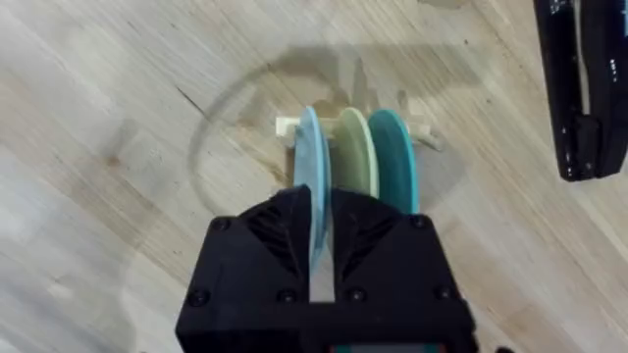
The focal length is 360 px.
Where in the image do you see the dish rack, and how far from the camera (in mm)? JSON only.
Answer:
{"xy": [286, 126], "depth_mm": 282}

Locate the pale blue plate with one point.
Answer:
(310, 162)

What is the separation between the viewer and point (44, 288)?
0.327m

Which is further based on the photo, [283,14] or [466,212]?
[466,212]

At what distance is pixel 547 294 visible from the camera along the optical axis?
0.362m

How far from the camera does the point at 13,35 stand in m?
0.270

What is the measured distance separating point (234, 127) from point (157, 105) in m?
0.063

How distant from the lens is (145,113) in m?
0.291

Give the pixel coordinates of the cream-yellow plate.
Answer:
(354, 157)

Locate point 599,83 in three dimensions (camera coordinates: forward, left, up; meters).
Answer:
(0.261, -0.205, 0.064)

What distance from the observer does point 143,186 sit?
30.7cm

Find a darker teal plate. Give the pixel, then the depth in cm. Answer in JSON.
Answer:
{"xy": [393, 157], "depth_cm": 22.5}

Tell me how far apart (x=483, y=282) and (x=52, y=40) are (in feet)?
1.406

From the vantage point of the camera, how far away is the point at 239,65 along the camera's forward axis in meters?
0.286

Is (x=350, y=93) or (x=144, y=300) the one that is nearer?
(x=350, y=93)

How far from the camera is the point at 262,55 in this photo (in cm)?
28.5

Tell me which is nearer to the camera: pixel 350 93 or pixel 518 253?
pixel 350 93

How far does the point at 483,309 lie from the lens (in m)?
0.362

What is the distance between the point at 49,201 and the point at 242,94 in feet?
0.625

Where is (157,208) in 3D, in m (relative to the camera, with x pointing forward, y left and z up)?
(0.313, 0.140, -0.033)

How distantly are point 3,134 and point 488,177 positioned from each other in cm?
41.0
